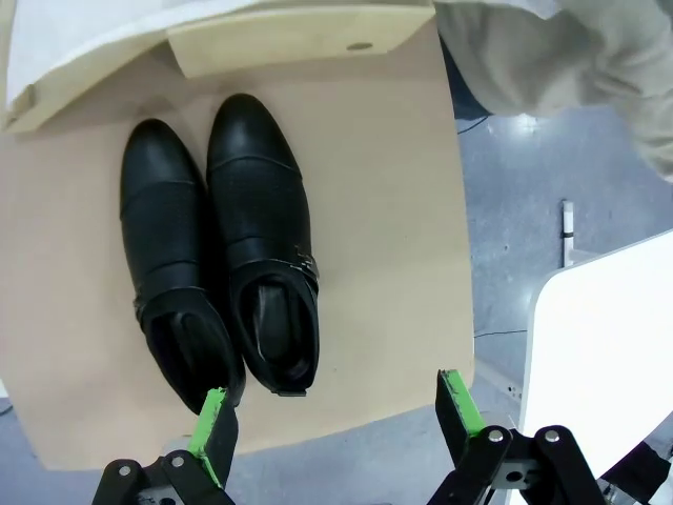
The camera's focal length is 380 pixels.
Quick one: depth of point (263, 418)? roughly 40.9 cm
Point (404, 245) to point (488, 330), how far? roughly 129.8 cm
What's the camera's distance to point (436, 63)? roughly 38.1 cm
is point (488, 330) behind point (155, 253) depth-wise yes
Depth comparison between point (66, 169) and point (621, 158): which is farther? point (621, 158)
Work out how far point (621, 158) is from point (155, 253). roughly 219.2 cm
